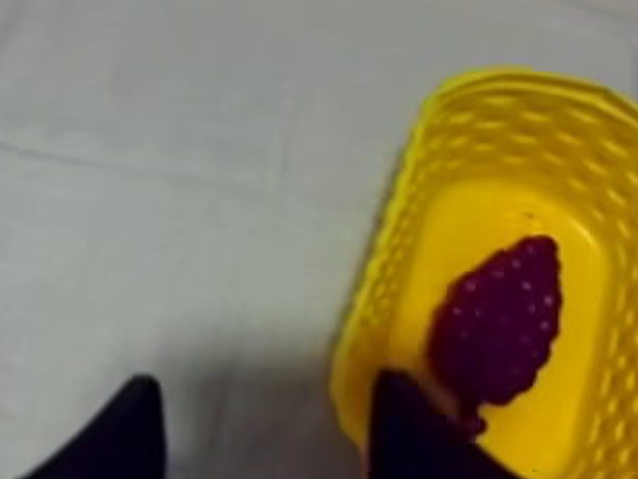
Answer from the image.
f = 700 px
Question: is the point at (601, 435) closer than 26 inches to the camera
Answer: yes

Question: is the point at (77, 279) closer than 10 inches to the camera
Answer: no

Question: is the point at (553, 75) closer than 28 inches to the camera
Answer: yes

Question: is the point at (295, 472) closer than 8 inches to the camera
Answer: no

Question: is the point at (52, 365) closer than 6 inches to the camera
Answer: no

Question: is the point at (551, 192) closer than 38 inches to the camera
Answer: yes

